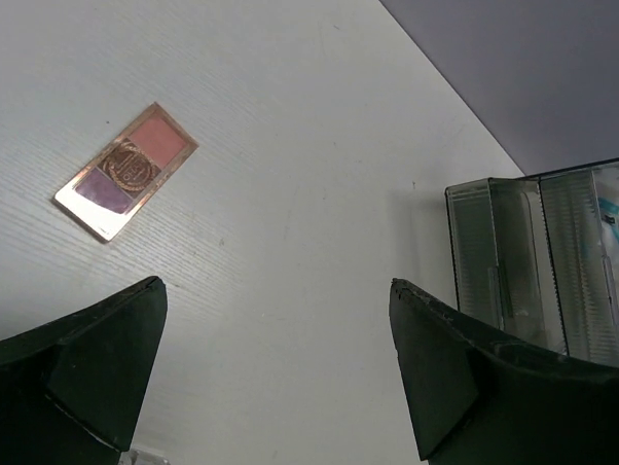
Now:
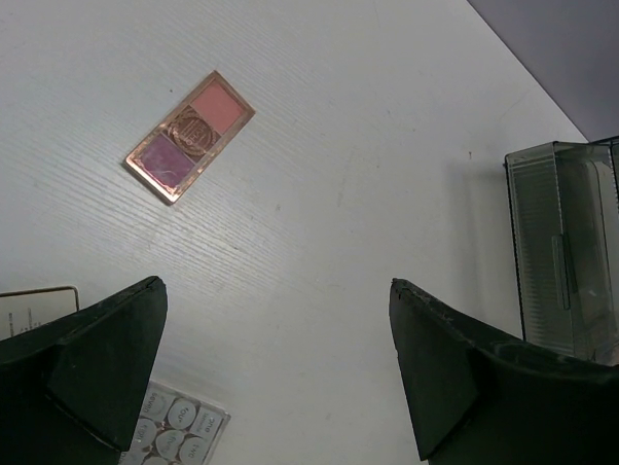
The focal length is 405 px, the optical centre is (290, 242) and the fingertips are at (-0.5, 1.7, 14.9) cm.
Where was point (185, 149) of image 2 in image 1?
[122, 184]
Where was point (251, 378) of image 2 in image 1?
[193, 421]
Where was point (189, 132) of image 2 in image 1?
[127, 166]
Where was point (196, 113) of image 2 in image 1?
[135, 147]
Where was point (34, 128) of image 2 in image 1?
out of view
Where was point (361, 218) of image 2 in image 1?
[308, 250]
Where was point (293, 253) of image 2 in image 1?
[238, 288]
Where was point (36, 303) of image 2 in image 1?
out of view
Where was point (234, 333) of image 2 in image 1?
[175, 375]
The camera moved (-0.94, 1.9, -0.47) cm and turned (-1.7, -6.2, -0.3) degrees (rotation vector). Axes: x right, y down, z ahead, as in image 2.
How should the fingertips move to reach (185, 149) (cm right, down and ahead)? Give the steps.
Match in image 1: (122, 184)
Lens distortion: small
Corrected for the turn = (122, 184) rotated by (1.7, 6.2, 0.3) degrees = (171, 173)
Disparity in y = 173 - 149 = 24 px
Pixels from centre = 173 - 242 = -69 px
Depth = (focal length × move down - pixels from centre × move ahead) / disparity = (405 × 1.9 - (-69) × (-0.47)) / 24 = (769.5 - 32.43) / 24 = 737.07 / 24 = 30.7 cm
Right of the camera = (x - centre x) × depth / focal length = (185 - 290) × 30.7 / 405 = -8.0 cm
Down from the camera = (y - centre y) × depth / focal length = (149 - 242) × 30.7 / 405 = -7.0 cm
Offset = (right, down, depth) - fingertips = (-8.0, -7.0, 30.7) - (-0.5, 1.7, 14.9) = (-7.5, -8.7, 15.8) cm
Between the fingers? no
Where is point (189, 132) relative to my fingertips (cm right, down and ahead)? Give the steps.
Match in image 1: (127, 166)
Lens distortion: small
Corrected for the turn = (127, 166) rotated by (1.7, 6.2, 0.3) degrees = (176, 156)
Disparity in y = 156 - 132 = 24 px
Pixels from centre = 156 - 242 = -86 px
Depth = (focal length × move down - pixels from centre × move ahead) / disparity = (405 × 1.9 - (-86) × (-0.47)) / 24 = (769.5 - 40.42) / 24 = 729.08 / 24 = 30.4 cm
Right of the camera = (x - centre x) × depth / focal length = (189 - 290) × 30.4 / 405 = -7.6 cm
Down from the camera = (y - centre y) × depth / focal length = (132 - 242) × 30.4 / 405 = -8.3 cm
Offset = (right, down, depth) - fingertips = (-7.6, -8.3, 30.4) - (-0.5, 1.7, 14.9) = (-7.1, -10.0, 15.5) cm
Between the fingers? no
